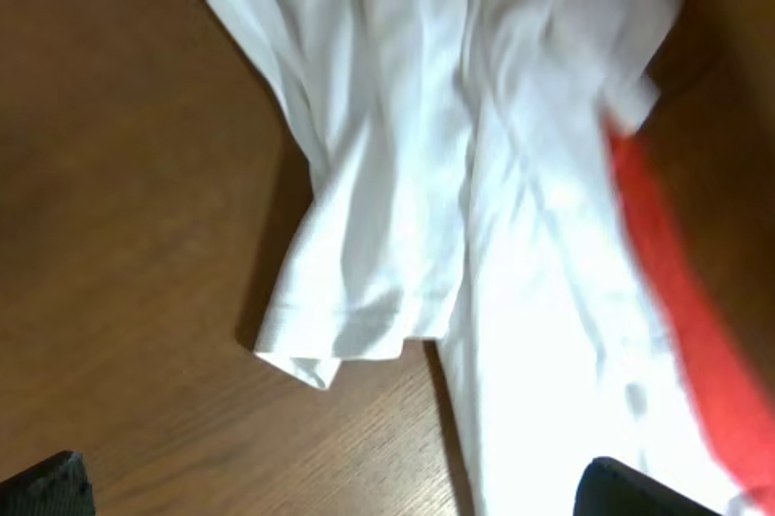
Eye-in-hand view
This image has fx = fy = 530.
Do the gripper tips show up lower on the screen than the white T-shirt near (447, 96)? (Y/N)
Y.
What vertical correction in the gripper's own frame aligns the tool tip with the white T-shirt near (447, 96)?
Up by 5.1 centimetres.
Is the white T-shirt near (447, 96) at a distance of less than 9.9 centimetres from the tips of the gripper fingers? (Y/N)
N.
